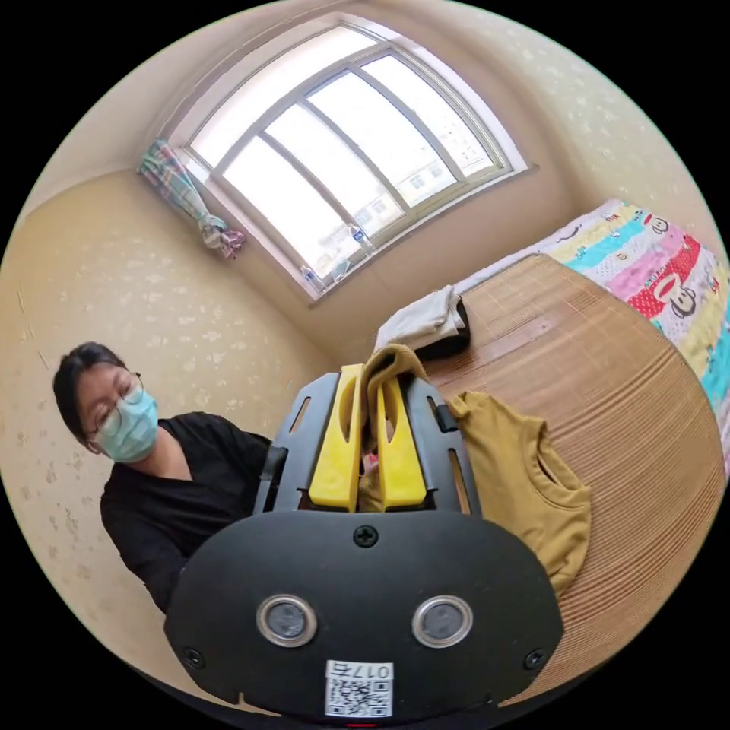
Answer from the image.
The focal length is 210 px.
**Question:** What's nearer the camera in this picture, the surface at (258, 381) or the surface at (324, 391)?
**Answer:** the surface at (324, 391)

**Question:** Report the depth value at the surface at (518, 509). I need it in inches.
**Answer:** about 10.7 inches

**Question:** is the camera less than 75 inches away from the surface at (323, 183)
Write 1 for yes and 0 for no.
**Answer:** 1

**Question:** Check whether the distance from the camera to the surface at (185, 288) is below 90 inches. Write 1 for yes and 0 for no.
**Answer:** 1

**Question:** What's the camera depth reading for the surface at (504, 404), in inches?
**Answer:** about 17.4 inches

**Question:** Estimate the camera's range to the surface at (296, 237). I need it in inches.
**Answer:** about 54.8 inches

